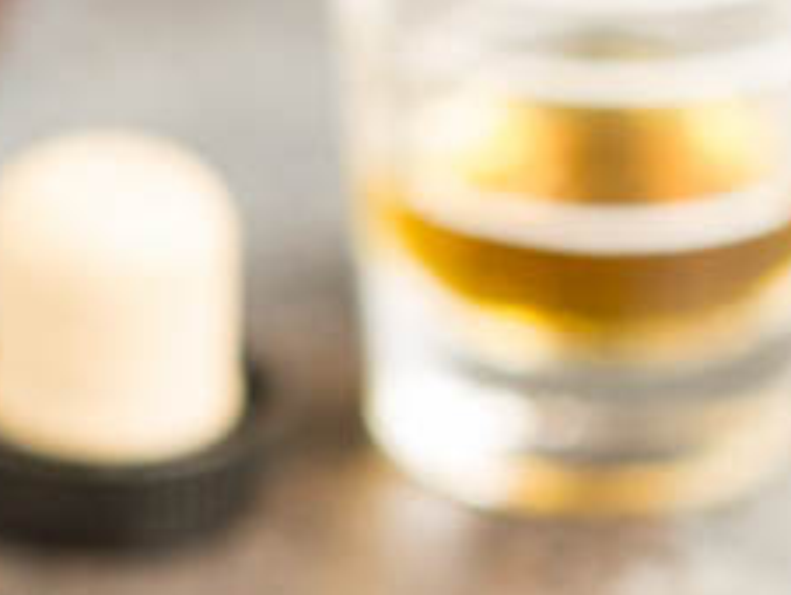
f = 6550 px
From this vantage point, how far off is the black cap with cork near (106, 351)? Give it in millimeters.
Roughly 584 millimeters.
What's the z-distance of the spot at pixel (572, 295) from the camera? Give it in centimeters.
Around 58.9 centimeters.
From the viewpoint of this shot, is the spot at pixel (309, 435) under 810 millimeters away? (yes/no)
Yes
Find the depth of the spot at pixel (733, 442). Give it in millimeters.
That's 599 millimeters.
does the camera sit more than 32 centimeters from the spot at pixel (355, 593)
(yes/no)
Yes
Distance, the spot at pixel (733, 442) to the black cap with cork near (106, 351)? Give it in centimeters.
Around 6.0 centimeters.
